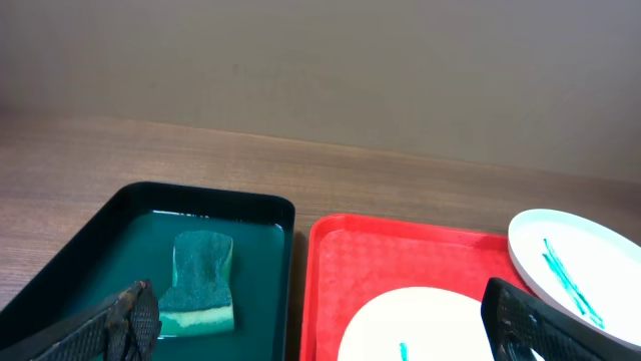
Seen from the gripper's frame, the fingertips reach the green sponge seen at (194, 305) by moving 9.4 centimeters to the left, 11.8 centimeters down and 10.6 centimeters forward.
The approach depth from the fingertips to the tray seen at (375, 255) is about 22.0 centimeters.
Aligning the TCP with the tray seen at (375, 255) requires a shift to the right.
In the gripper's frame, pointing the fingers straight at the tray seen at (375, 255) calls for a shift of 6.0 centimeters to the right and 16.2 centimeters down.
